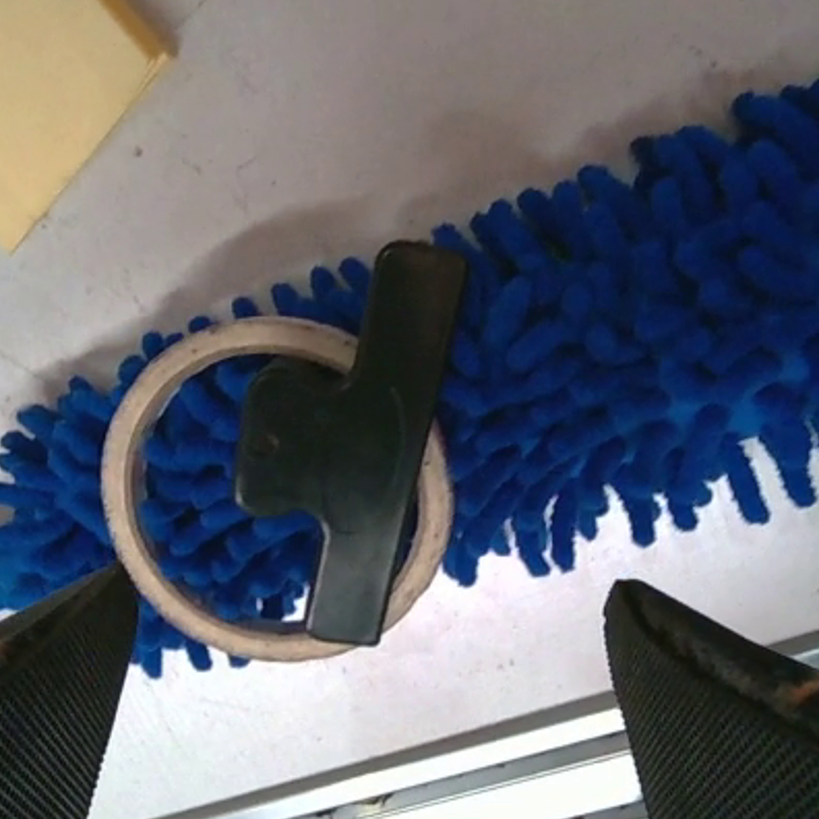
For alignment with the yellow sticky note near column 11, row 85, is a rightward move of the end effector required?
No
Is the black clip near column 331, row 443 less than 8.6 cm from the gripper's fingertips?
Yes
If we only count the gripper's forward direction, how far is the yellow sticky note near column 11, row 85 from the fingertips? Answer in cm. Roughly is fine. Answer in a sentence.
Measured along the approach axis, the fingertips are short of the yellow sticky note near column 11, row 85 by 14 cm.
